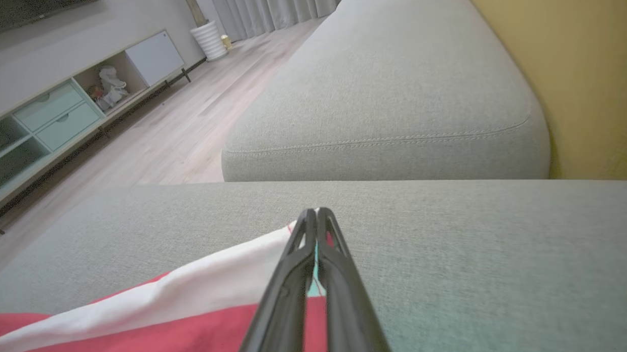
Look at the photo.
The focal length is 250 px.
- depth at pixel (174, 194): 0.4 m.
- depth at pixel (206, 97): 2.0 m.
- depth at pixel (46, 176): 1.8 m.
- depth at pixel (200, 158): 1.3 m.
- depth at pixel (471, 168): 0.3 m.
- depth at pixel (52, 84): 1.6 m.
